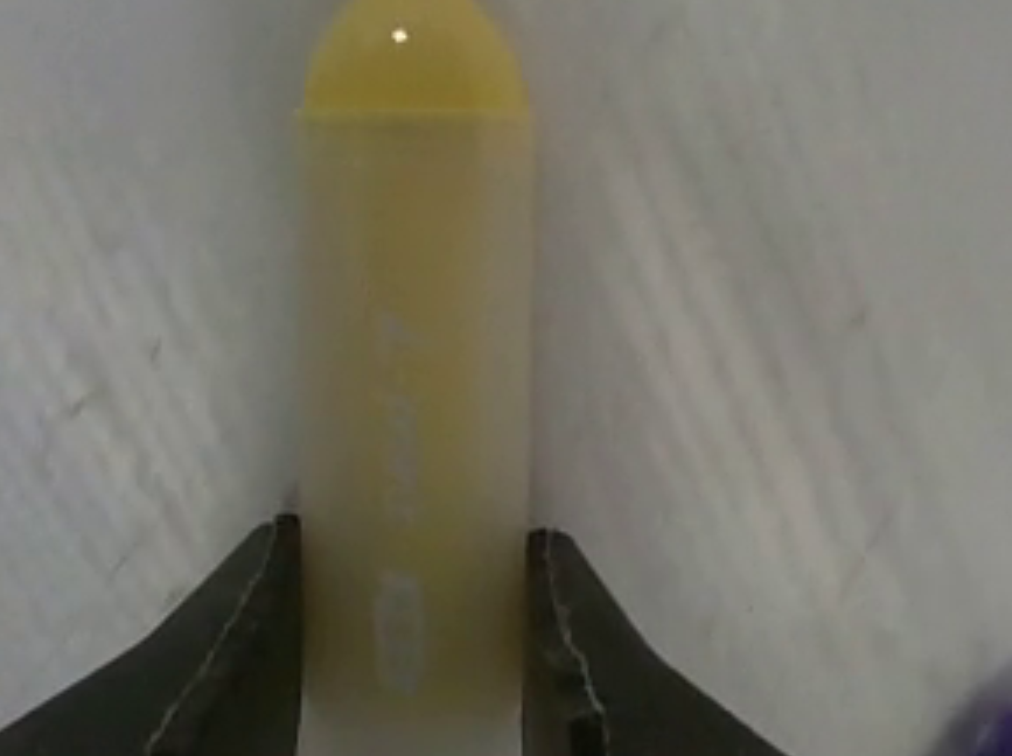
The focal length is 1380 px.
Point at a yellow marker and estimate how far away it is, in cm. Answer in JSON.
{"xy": [414, 110], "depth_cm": 12.9}
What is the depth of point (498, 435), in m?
0.140
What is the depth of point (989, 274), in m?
0.146
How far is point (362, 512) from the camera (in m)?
0.138
